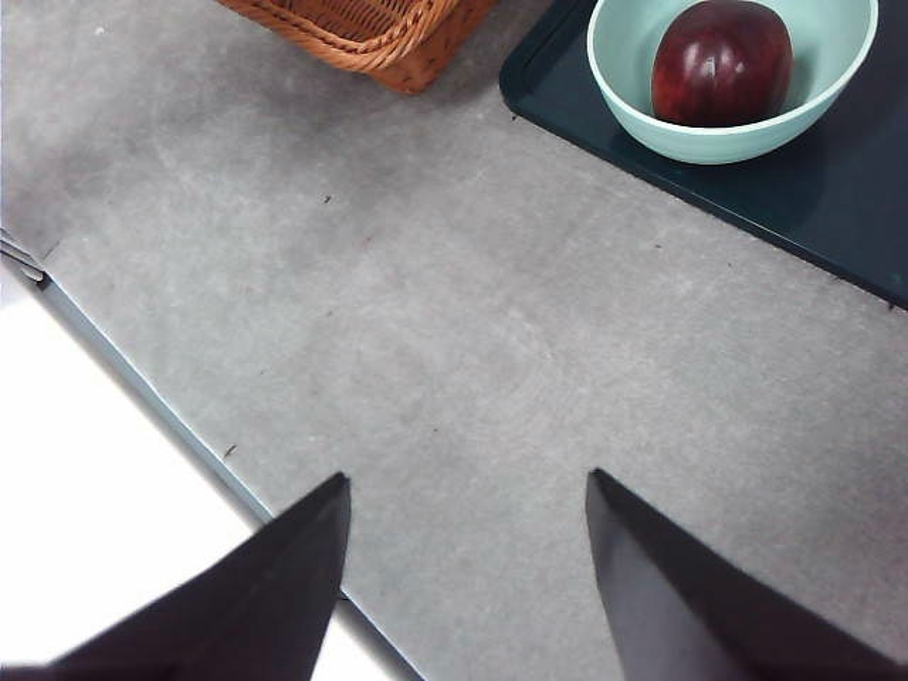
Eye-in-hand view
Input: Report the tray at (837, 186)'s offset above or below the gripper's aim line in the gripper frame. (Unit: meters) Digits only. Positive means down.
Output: -0.030
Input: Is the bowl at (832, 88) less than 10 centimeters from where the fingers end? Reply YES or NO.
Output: NO
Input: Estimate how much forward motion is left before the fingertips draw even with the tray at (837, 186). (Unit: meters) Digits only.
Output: 0.202
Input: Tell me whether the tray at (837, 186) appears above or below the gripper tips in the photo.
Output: above
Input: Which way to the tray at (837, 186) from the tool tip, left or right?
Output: right
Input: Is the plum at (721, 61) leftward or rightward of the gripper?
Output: right
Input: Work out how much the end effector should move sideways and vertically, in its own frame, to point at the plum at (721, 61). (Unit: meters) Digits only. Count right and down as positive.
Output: 0.110, -0.083
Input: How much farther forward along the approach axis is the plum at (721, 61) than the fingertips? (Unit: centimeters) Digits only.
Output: 19.7
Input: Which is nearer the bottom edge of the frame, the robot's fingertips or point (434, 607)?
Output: point (434, 607)
